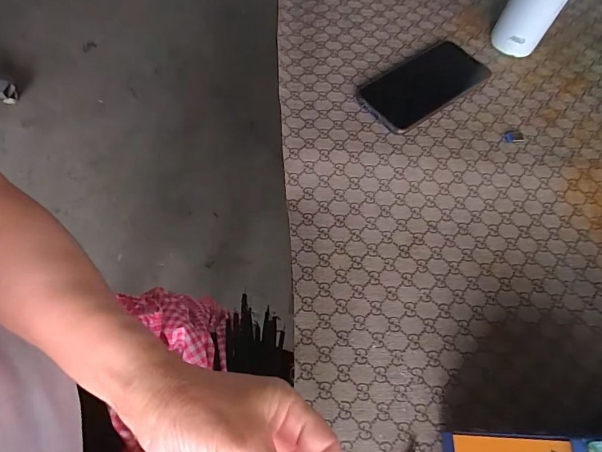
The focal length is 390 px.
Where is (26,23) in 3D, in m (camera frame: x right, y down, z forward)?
(-0.889, -0.655, 1.274)

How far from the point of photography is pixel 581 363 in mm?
341

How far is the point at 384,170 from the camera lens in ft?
1.309

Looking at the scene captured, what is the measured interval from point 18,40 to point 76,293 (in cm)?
146.6

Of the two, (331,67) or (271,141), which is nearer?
(331,67)

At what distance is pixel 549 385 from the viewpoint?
1.091ft

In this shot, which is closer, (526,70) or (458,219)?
(458,219)

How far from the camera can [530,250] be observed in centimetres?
38.2

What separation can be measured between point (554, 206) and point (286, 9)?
38.8 cm

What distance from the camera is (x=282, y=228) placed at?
112.4 centimetres

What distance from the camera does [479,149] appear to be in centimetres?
41.6

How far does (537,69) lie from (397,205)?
267 mm

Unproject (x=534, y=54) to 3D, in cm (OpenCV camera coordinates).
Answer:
(28.6, -21.0, 48.2)

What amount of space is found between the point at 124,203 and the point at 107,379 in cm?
101.0

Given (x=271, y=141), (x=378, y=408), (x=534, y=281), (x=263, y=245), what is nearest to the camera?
(x=378, y=408)

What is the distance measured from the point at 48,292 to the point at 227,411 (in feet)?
0.405

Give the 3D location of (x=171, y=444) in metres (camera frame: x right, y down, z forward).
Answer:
(-0.064, 0.108, 0.195)

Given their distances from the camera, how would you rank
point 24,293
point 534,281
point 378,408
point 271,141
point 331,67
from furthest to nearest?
1. point 271,141
2. point 331,67
3. point 534,281
4. point 378,408
5. point 24,293

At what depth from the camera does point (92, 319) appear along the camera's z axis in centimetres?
21.7

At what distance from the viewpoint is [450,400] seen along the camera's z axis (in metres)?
0.323

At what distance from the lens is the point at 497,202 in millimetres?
398

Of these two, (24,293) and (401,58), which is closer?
(24,293)

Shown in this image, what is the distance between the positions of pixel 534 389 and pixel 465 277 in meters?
0.106
